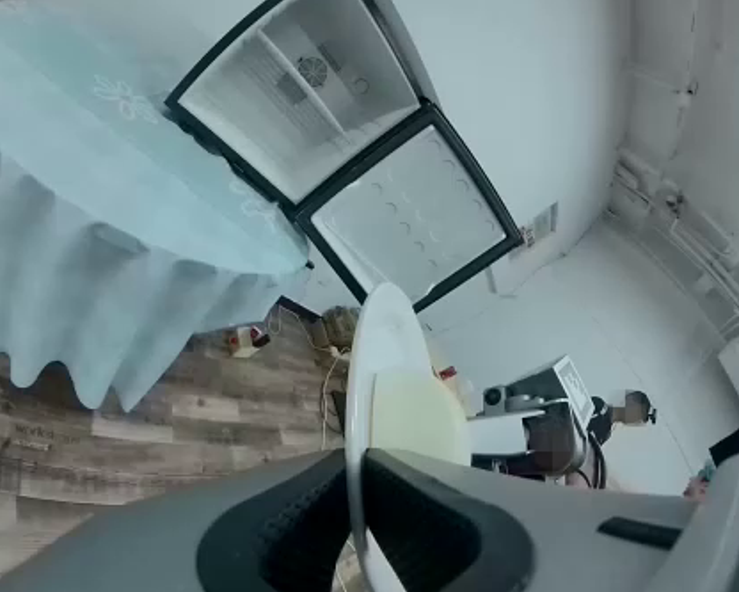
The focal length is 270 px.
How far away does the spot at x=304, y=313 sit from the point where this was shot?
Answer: 2.024 meters
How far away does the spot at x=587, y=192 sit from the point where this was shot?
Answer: 1.955 meters
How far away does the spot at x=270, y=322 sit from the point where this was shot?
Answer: 1.636 meters
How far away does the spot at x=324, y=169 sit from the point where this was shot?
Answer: 0.676 meters
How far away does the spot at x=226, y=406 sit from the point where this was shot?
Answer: 0.997 meters
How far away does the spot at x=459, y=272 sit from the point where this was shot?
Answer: 0.672 meters
